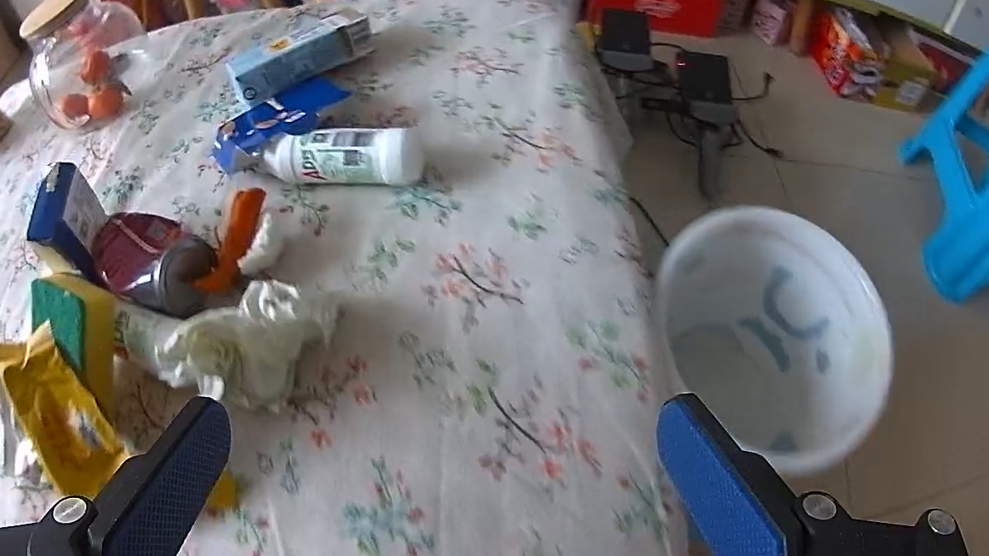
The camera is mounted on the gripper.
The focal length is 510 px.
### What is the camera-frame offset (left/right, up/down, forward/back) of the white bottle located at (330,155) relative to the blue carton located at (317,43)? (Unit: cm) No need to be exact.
3 right, then 10 down, then 5 back

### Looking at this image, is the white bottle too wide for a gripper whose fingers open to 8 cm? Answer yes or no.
no

